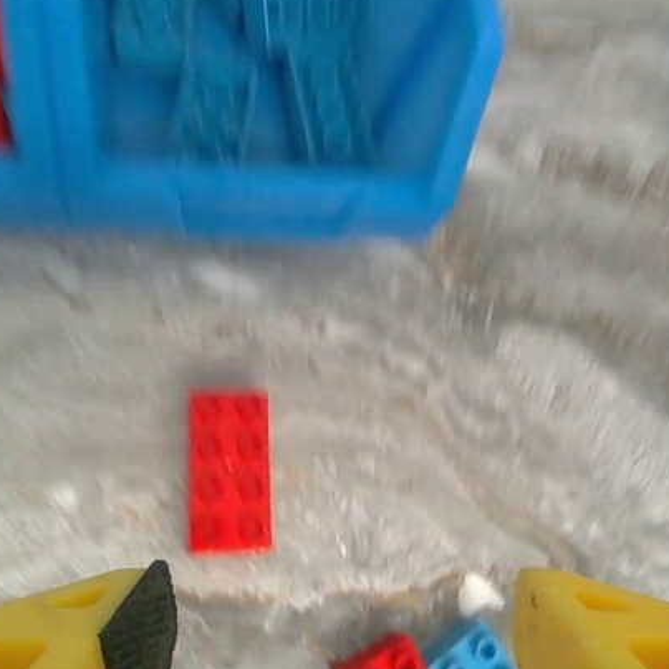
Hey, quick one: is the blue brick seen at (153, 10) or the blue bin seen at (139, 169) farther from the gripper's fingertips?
The blue brick
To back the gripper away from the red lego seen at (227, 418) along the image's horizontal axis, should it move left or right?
Right
